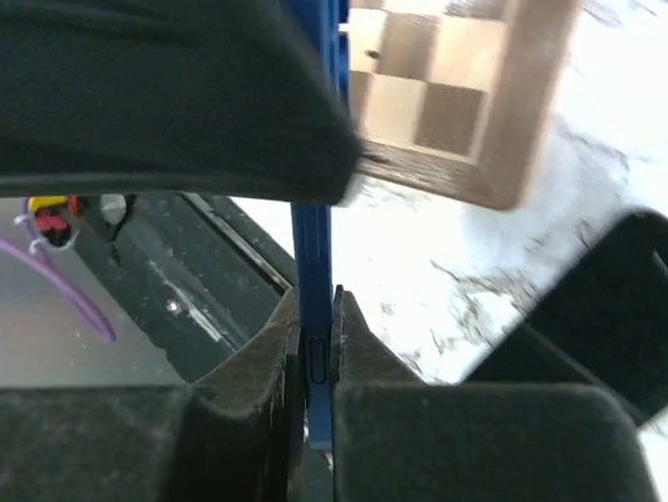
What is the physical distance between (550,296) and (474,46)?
0.125 meters

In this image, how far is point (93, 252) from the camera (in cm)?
44.0

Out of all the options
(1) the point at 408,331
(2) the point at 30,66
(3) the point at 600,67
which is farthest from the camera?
(1) the point at 408,331

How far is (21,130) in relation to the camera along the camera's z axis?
0.199 ft

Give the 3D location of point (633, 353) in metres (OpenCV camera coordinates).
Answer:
(0.137, 0.047, 0.219)

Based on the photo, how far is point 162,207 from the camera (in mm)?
385

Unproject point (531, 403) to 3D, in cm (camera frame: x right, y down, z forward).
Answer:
(1.4, 1.1, 3.3)

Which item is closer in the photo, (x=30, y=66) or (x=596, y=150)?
(x=30, y=66)

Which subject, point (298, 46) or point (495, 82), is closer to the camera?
point (298, 46)

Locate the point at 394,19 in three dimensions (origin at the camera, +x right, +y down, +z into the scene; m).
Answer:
(0.030, -0.115, 0.237)

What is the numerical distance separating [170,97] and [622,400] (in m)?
0.243

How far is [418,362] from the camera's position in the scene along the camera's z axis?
28.8 cm

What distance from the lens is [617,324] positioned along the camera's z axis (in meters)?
0.221

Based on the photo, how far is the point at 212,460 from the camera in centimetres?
4.4

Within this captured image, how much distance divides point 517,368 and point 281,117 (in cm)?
22.4

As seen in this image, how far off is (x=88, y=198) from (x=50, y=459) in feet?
1.476

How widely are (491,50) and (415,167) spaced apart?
0.064m

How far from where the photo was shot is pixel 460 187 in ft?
0.766

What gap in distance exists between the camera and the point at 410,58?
0.236 m

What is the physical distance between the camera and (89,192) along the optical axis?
0.220 feet

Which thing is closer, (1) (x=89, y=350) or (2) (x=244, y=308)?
(2) (x=244, y=308)

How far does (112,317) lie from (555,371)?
0.367 meters

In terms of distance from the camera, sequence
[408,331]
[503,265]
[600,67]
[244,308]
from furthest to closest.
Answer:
[244,308]
[408,331]
[503,265]
[600,67]
